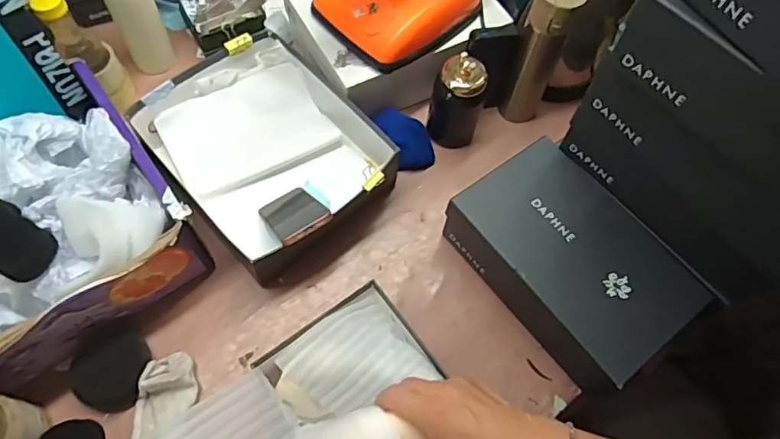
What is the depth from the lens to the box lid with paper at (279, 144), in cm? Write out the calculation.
Edge pixels: (203, 60), (330, 229)
Real span across the line of sight ≈ 31.1 cm
Span in pixels = √((330 − 203)² + (229 − 60)²) = 211 px
Focal length ≈ 530 px
Depth = focal length × real span / span in pixels = 530 × 31.1 / 211 = 78.1 cm
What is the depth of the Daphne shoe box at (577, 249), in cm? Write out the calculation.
Edge pixels: (487, 173), (657, 352)
Real span across the line of sight ≈ 33.1 cm
Span in pixels = √((657 − 487)² + (352 − 173)²) = 247 px
Depth = focal length × real span / span in pixels = 530 × 33.1 / 247 = 71.0 cm
